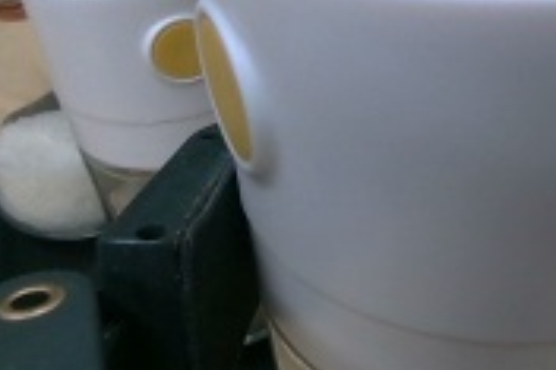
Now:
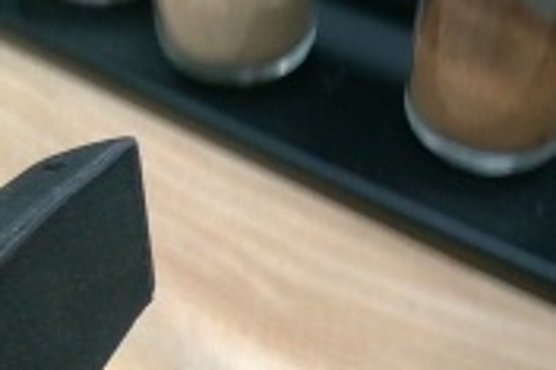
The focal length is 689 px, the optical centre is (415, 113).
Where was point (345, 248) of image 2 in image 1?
out of view
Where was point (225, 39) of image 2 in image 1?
hidden
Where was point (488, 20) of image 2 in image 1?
hidden
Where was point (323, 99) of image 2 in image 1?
hidden
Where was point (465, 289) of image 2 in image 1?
out of view
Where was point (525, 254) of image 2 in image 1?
out of view
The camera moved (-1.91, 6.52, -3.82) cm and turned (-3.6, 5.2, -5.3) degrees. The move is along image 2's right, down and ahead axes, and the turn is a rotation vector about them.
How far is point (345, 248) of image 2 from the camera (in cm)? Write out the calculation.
Same point in image 1: out of view, so can't triangulate
Estimated depth ~ 21.4 cm
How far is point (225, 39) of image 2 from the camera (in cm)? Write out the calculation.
Same point in image 1: hidden, so can't triangulate
Estimated depth ~ 23.8 cm
